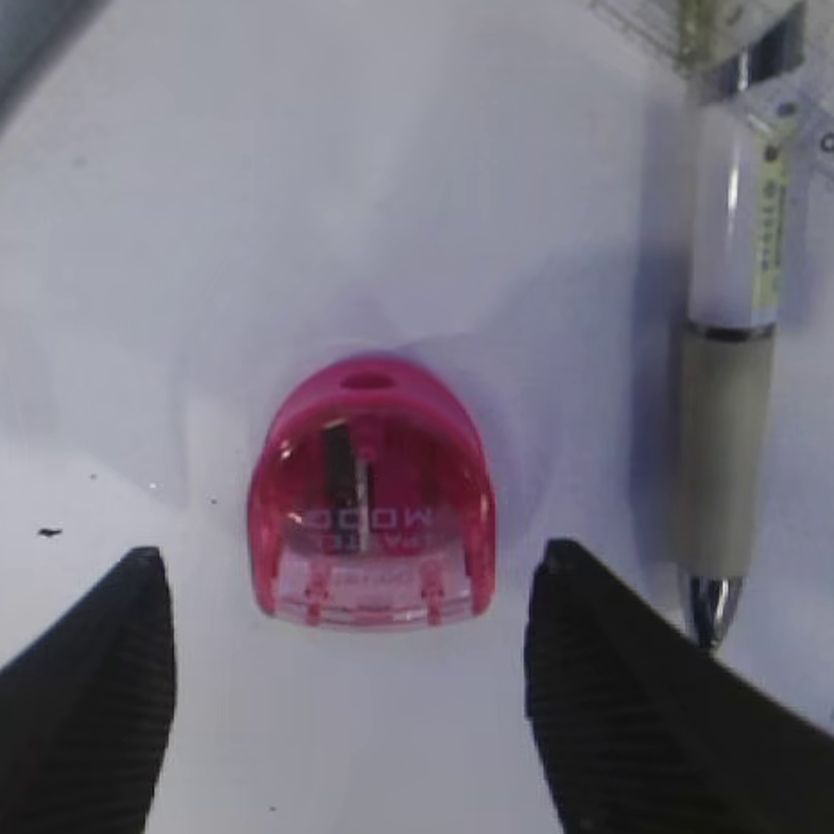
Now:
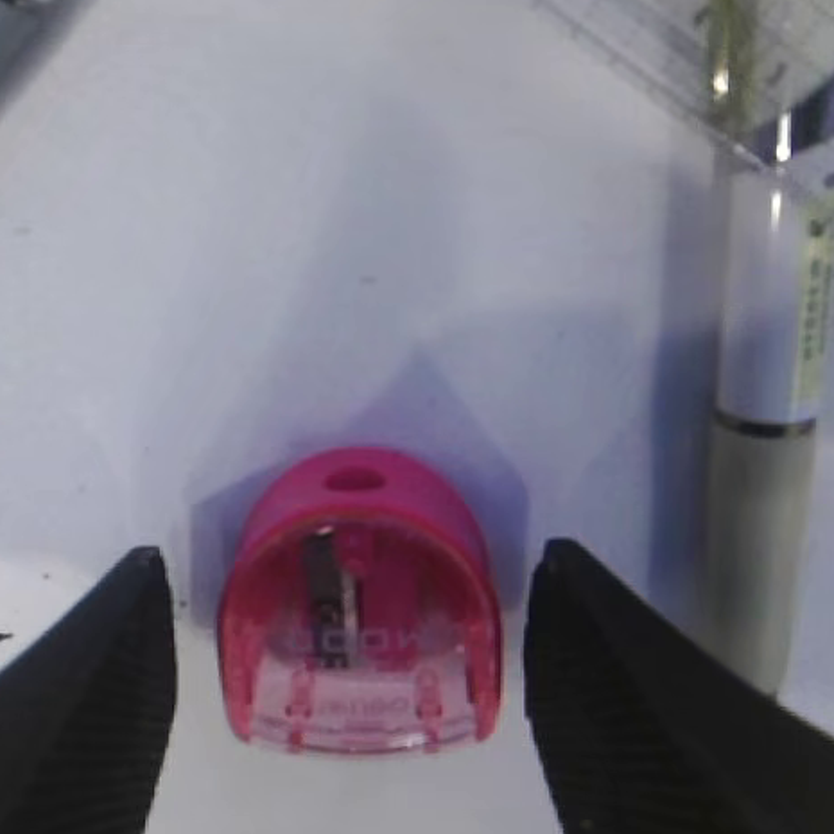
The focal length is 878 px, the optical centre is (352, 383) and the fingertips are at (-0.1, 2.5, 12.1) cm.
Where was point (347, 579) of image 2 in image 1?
[361, 465]
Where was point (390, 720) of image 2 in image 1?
[397, 598]
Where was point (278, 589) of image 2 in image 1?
[300, 474]
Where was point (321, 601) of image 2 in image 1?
[337, 489]
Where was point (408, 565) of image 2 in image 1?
[413, 451]
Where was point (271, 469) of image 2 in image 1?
[294, 378]
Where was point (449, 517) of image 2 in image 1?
[450, 412]
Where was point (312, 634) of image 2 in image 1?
[330, 512]
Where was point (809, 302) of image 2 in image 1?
[766, 219]
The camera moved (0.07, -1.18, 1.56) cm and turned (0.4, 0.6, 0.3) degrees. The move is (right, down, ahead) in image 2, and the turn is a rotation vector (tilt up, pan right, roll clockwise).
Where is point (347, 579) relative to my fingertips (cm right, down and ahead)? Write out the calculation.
Same point in image 1: (361, 465)
Lens distortion: small
With the camera's turn undone = (361, 465) rotated by (-0.4, -0.6, -0.3) degrees = (352, 471)
Shift in y = 471 − 579 = -108 px
Pixels from centre = 471 − 383 = 88 px
Depth = (focal length × move down − pixels from centre × move ahead) / shift = (878 × (-1.18) − 88 × 1.56) / (-108) = (-1036.04 − 137.28) / (-108) = -1173.32 / (-108) = 10.9 cm
Right of the camera = (x − centre x) × depth / focal length = (347 − 352) × 10.9 / 878 = -0.1 cm
Down from the camera = (y − centre y) × depth / focal length = (579 − 383) × 10.9 / 878 = 2.4 cm
Offset = (right, down, depth) − fingertips = (-0.1, 2.4, 10.9) − (-0.1, 2.5, 12.1) = (0.0, -0.1, -1.2) cm
Would closing now pinch that exact spot? yes
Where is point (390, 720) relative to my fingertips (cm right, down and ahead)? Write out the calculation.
Same point in image 1: (397, 598)
Lens distortion: small
With the camera's turn undone = (397, 598) rotated by (-0.4, -0.6, -0.3) degrees = (389, 604)
Shift in y = 604 − 720 = -116 px
Pixels from centre = 604 − 383 = 221 px
Depth = (focal length × move down − pixels from centre × move ahead) / shift = (878 × (-1.18) − 221 × 1.56) / (-116) = (-1036.04 − 344.76) / (-116) = -1380.8 / (-116) = 11.9 cm
Right of the camera = (x − centre x) × depth / focal length = (390 − 352) × 11.9 / 878 = 0.5 cm
Down from the camera = (y − centre y) × depth / focal length = (720 − 383) × 11.9 / 878 = 4.6 cm
Offset = (right, down, depth) − fingertips = (0.5, 4.6, 11.9) − (-0.1, 2.5, 12.1) = (0.6, 2.1, -0.2) cm
Would closing now pinch that exact spot? maybe
